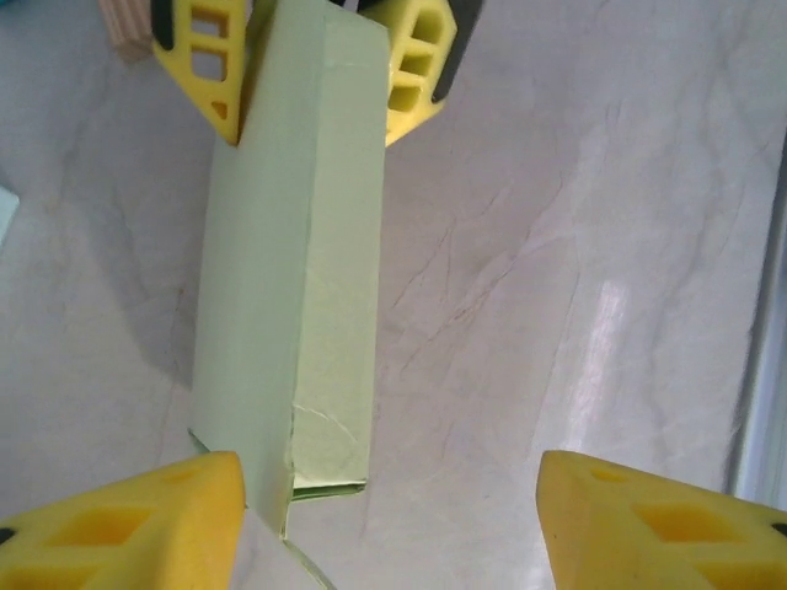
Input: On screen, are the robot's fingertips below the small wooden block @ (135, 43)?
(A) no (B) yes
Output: B
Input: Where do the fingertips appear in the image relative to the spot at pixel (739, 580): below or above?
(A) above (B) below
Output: A
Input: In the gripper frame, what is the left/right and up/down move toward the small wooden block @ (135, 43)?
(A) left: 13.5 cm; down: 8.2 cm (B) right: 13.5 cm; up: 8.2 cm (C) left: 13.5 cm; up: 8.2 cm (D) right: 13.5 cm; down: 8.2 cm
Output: C
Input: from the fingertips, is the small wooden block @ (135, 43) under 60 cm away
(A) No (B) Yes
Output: B
